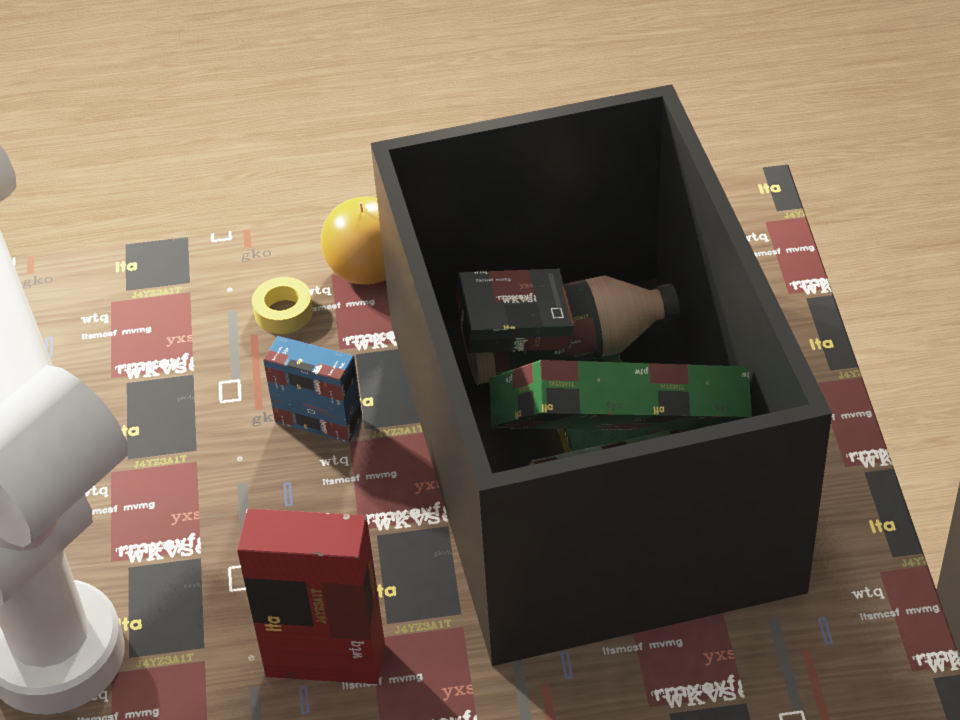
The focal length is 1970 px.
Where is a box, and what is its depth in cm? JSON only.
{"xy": [313, 595], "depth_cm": 145.3}
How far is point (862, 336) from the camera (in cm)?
293.9
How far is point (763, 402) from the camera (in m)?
1.54
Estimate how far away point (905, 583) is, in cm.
157.6
